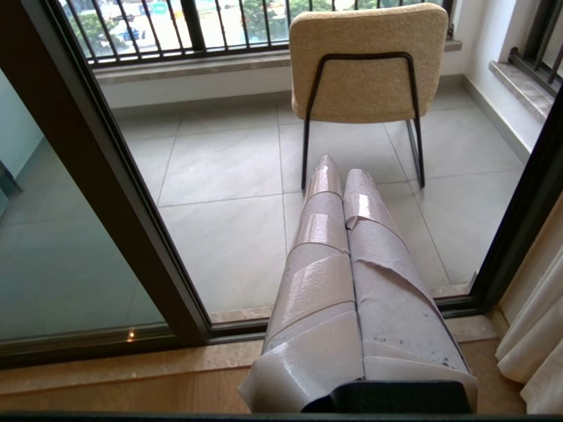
- What's the range from the camera to the balcony door at column 109, row 176 (m)? Number only.
= 0.75
- how far is point column 284, row 88 from the balcony door at column 109, row 176 in real life
(Unit: m) Number only.
= 1.69
- How far is point column 151, row 400 located from point column 338, row 147 (m)? Number only.
= 1.39
- Distance from camera: which is greater, point column 151, row 400 or point column 166, row 109?
= point column 166, row 109
- Now find how far point column 254, row 132 is from point column 358, row 106. (Unit: m) Number only.
= 0.79
- How far is point column 358, row 106 from where the picture was taken (m)? Number only.
= 1.46
- Point column 338, row 147 is how far from the camera (m)? Number only.
= 1.96
